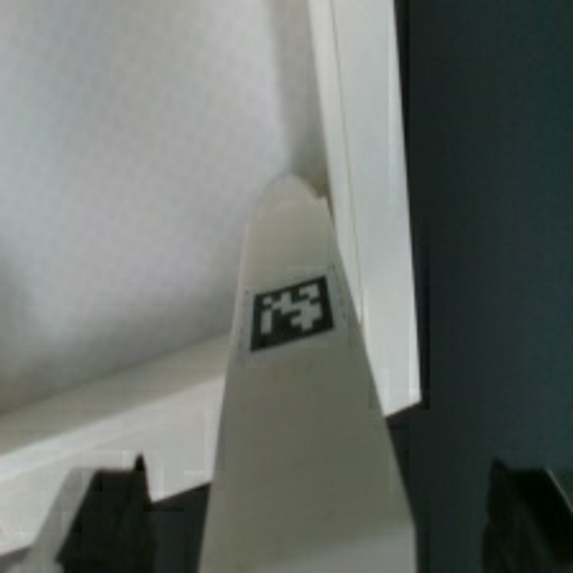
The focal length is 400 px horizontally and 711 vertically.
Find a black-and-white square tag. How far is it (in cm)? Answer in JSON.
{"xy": [292, 313], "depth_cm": 10.5}
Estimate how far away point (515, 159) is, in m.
0.183
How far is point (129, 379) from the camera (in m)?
0.190
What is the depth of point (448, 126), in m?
0.179
